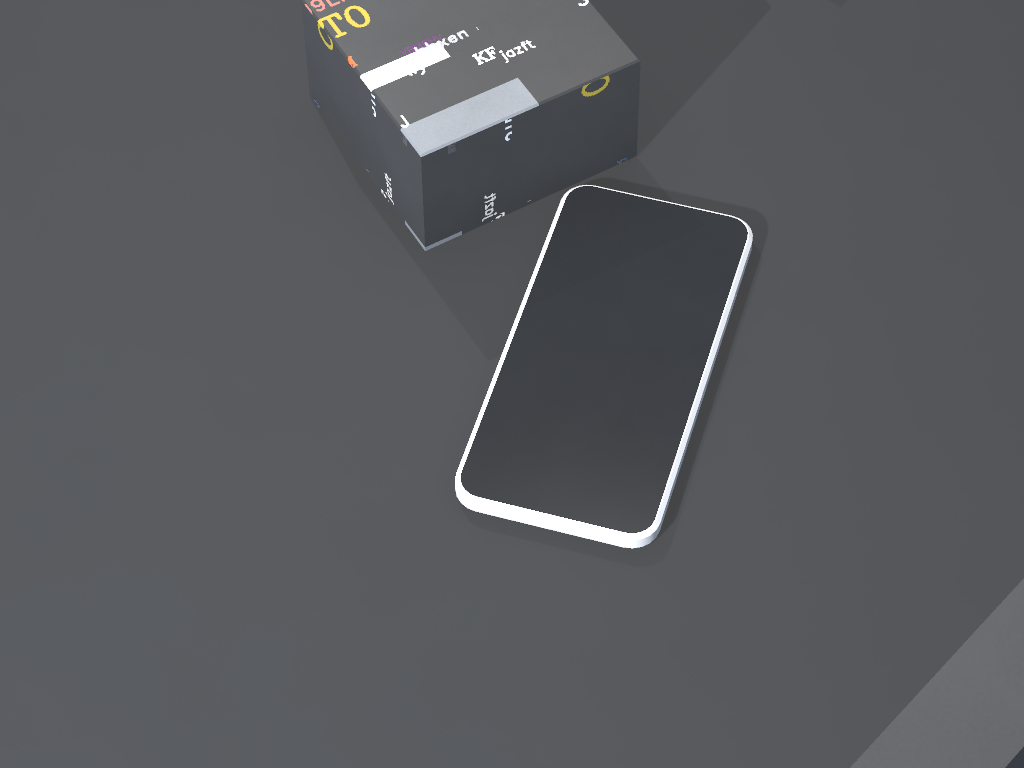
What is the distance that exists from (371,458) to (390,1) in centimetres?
18.7

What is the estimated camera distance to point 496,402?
107.0 cm

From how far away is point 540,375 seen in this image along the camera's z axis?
1.077 m

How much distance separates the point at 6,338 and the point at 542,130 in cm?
21.8

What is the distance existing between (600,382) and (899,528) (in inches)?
4.82

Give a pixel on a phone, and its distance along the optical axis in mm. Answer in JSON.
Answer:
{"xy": [606, 367], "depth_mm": 1080}

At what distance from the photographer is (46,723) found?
39.28 inches

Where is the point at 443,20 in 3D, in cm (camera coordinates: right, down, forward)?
(-2.6, -14.0, 112.3)

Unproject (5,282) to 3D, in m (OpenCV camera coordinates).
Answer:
(-0.194, -0.039, 1.117)

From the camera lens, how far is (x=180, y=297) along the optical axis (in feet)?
3.647

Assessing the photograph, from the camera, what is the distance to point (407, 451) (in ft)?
3.500

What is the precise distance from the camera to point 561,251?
1.114m

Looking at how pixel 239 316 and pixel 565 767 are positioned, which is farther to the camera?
pixel 239 316

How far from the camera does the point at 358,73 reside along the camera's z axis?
1.107 m

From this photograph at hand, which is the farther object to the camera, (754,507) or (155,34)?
(155,34)

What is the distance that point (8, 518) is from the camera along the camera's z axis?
3.444 feet

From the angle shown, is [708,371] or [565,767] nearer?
[565,767]

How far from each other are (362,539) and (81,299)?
157 millimetres
